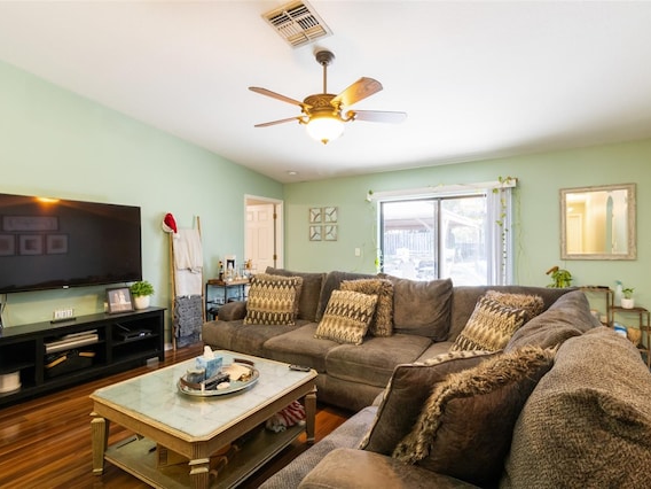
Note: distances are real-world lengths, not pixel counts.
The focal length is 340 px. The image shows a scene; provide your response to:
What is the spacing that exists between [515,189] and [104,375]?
493 cm

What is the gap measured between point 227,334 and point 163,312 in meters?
1.08

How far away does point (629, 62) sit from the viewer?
2.31 metres

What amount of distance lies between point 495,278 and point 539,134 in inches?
66.8

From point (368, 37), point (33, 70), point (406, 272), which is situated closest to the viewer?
point (368, 37)

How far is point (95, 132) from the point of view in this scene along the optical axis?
3552 mm

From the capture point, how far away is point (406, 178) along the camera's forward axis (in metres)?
4.95

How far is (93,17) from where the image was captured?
2395 mm

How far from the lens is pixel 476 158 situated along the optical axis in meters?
4.37

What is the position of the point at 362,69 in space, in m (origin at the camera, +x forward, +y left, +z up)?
(2.61, -0.28, 1.33)

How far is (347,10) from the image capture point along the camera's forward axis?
206 centimetres

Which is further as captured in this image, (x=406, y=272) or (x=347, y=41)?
(x=406, y=272)

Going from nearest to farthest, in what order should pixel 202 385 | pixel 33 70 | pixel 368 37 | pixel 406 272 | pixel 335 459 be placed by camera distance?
pixel 335 459
pixel 202 385
pixel 368 37
pixel 33 70
pixel 406 272

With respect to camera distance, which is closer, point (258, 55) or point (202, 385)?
point (202, 385)

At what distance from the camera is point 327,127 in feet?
7.41

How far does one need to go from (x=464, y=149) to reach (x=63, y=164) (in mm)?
4278

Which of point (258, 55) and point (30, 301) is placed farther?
point (30, 301)

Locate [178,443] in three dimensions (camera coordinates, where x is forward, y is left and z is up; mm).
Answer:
(1486, 636, -859)

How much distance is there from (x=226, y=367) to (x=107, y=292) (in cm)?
219

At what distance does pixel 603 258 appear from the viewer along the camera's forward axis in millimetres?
3707

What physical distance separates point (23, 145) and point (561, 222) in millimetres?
5510

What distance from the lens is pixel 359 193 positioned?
210 inches

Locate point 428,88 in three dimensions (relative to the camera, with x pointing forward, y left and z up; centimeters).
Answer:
(283, -85, 128)
